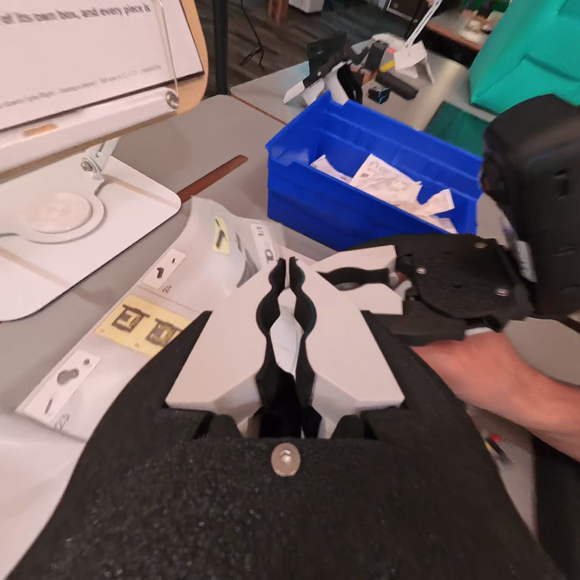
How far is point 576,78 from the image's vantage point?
703 millimetres

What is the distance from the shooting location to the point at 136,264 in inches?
10.63

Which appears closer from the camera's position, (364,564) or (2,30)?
(364,564)

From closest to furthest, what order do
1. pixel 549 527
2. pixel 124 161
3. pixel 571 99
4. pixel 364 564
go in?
1. pixel 364 564
2. pixel 549 527
3. pixel 124 161
4. pixel 571 99

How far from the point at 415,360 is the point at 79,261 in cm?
31.9

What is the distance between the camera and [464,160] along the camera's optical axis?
367mm

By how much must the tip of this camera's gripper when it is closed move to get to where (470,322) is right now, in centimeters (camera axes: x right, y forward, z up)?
(10.5, -1.1, -3.3)

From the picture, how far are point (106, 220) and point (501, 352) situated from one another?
404 mm

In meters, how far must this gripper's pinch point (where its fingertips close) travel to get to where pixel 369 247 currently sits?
0.077

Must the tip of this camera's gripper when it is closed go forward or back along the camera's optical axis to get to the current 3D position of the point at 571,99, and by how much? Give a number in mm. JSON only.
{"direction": "forward", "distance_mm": 584}

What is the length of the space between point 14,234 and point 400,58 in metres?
1.254

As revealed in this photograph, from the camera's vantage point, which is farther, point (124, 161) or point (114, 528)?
point (124, 161)

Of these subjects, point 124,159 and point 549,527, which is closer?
point 549,527

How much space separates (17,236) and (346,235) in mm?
363

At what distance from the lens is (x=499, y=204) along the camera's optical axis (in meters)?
0.115

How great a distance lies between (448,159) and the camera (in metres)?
0.375

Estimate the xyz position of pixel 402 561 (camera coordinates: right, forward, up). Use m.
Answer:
(0.018, 0.038, -0.042)

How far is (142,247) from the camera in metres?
0.283

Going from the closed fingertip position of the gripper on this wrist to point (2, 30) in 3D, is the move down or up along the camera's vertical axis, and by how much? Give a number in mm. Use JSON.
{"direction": "up", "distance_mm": 130}

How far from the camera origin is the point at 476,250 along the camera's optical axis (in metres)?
0.159

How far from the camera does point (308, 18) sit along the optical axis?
364.8 centimetres

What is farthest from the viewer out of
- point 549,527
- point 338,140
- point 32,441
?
point 338,140

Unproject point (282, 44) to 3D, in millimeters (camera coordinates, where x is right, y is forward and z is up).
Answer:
(-89, 2822, 2846)

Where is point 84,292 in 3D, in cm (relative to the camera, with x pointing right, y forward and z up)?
(-20.5, 24.3, -0.2)

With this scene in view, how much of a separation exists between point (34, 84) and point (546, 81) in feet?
3.939

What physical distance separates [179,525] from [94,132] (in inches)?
9.10

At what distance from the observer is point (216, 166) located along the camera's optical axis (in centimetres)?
38.6
